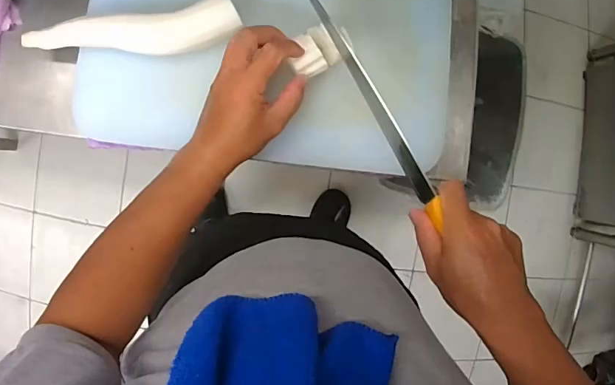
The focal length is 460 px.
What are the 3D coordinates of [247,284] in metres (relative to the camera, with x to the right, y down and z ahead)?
(-0.050, 0.078, 0.374)

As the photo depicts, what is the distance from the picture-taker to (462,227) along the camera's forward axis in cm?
33.9

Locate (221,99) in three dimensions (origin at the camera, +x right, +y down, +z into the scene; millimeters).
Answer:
(-75, -81, 388)

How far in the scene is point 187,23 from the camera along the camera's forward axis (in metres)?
0.390

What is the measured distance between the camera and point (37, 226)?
4.178 ft

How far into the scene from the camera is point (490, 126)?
946 mm

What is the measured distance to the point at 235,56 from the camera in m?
0.386

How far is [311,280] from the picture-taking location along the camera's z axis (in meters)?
0.371

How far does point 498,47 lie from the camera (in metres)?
0.923

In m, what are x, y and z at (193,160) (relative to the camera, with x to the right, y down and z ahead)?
(-0.099, -0.028, 0.388)

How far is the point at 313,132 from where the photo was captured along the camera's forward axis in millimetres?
455

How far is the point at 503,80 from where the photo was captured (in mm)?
902

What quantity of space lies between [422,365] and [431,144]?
0.771ft
